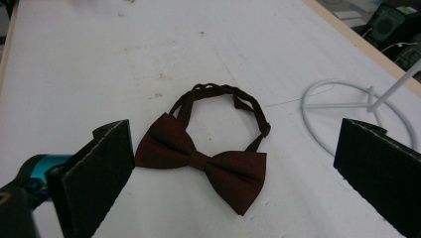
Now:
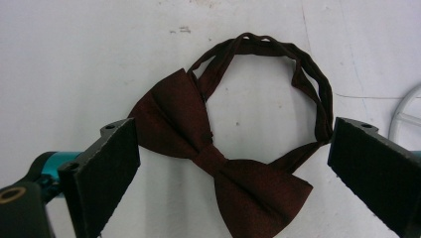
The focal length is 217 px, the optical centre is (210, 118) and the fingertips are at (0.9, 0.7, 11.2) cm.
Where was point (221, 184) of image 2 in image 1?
[211, 170]
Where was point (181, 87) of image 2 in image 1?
[167, 122]
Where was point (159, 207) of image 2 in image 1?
[174, 207]
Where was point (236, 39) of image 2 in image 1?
[192, 90]
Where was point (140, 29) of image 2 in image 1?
[128, 102]
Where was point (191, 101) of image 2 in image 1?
[176, 128]
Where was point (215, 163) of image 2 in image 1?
[203, 159]
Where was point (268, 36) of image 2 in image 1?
[210, 83]
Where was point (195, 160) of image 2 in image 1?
[189, 163]
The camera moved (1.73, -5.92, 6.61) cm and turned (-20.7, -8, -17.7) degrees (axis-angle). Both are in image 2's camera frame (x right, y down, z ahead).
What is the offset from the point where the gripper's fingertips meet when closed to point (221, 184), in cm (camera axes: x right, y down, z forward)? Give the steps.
In image 1: (211, 170)
Lens distortion: small
Corrected for the turn = (211, 170) rotated by (20.7, 8, 17.7) degrees = (237, 94)
Parallax in y = 94 - 184 = -90 px
Pixels from centre = 94 - 118 = -24 px
Depth = (focal length * move down - pixels from centre * move ahead) / parallax = (217 * (-5.92) - (-24) * 6.61) / (-90) = (-1284.64 - (-158.64)) / (-90) = -1126 / (-90) = 12.5 cm
Right of the camera = (x - centre x) * depth / focal length = (221 - 210) * 12.5 / 217 = 0.6 cm
Down from the camera = (y - centre y) * depth / focal length = (184 - 118) * 12.5 / 217 = 3.8 cm
Offset = (right, down, depth) - fingertips = (0.6, 3.8, 12.5) - (0.9, 0.7, 11.2) = (-0.3, 3.1, 1.3) cm
Between the fingers? no
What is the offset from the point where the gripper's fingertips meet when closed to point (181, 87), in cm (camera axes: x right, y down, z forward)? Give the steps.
In image 1: (167, 122)
Lens distortion: small
Corrected for the turn = (167, 122) rotated by (20.7, 8, 17.7) degrees = (209, 33)
Parallax in y = 33 - 87 = -54 px
Pixels from centre = 33 - 118 = -85 px
Depth = (focal length * move down - pixels from centre * move ahead) / parallax = (217 * (-5.92) - (-85) * 6.61) / (-54) = (-1284.64 - (-561.85)) / (-54) = -722.79 / (-54) = 13.4 cm
Right of the camera = (x - centre x) * depth / focal length = (181 - 210) * 13.4 / 217 = -1.8 cm
Down from the camera = (y - centre y) * depth / focal length = (87 - 118) * 13.4 / 217 = -1.9 cm
Offset = (right, down, depth) - fingertips = (-1.8, -1.9, 13.4) - (0.9, 0.7, 11.2) = (-2.7, -2.6, 2.2) cm
Between the fingers? no
